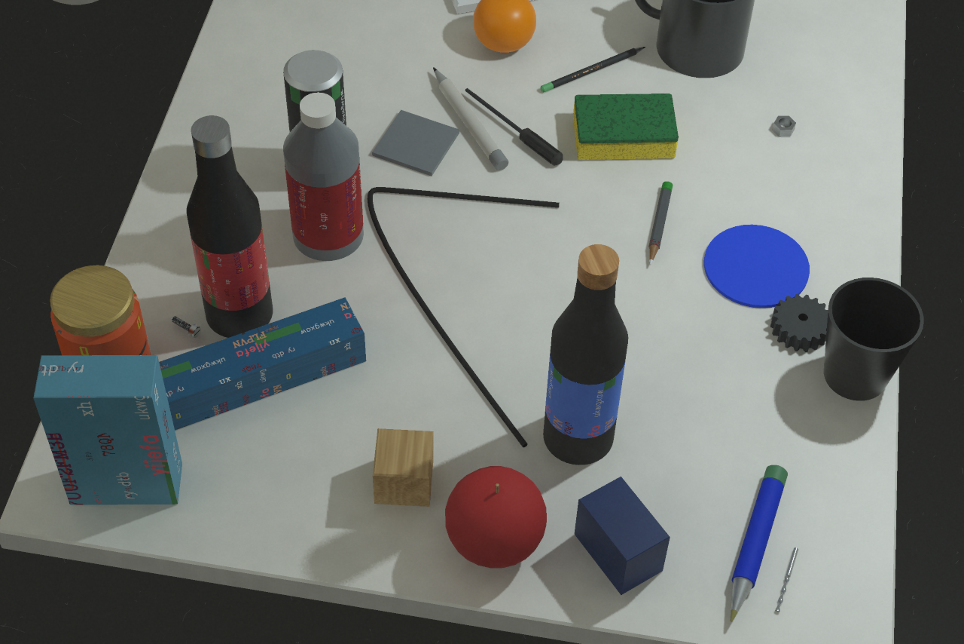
(1) What distance is the pencil at (660,219) from the camera at?
Solution: 153 centimetres
(2) Depth estimate for pixel (641,542), please.
Solution: 126 centimetres
(3) Range to the screwdriver at (527,136)?
Solution: 158 centimetres
(4) Next: depth of pixel (55,341) minus depth of the gear at (800,323).
Solution: 91 centimetres
(5) pixel (614,348) further than 70 centimetres from cam
Solution: yes
(6) I'd like the distance from the camera to pixel (185,363).
Solution: 137 centimetres
(7) Judging from the image, how far is the gear at (800,323) from the pencil at (660,219)?
Solution: 17 centimetres
